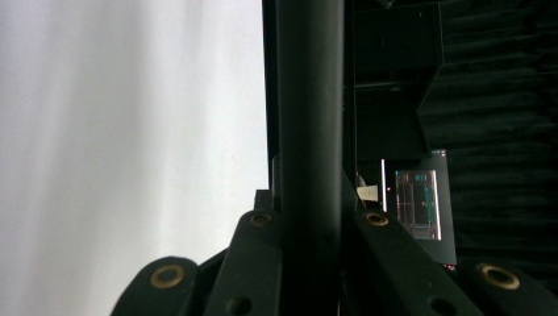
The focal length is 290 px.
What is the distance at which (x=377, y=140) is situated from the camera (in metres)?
1.673

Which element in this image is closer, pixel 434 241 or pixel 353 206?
pixel 353 206

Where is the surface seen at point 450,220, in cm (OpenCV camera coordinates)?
(91.0, 32.8, 149.3)

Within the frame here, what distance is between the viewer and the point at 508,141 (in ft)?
6.023

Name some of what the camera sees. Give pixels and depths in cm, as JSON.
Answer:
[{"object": "case", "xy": [309, 119], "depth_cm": 5.8}]

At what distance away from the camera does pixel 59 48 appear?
133mm

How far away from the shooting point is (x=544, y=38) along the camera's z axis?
1877 mm

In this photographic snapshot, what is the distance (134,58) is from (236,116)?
0.483 ft

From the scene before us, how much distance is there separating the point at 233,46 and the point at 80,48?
0.190 meters

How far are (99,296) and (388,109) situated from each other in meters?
1.935

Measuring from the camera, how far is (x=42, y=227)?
12.4 centimetres

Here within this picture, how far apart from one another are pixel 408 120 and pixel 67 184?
6.156ft

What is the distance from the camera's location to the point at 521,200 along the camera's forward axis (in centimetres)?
178.8

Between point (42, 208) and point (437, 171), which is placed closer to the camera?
point (42, 208)

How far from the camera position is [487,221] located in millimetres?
1807

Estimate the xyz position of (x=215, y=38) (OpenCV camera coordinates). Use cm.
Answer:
(-6.1, -11.6, 27.6)

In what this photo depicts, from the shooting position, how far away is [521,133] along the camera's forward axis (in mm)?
1828

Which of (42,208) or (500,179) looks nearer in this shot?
(42,208)
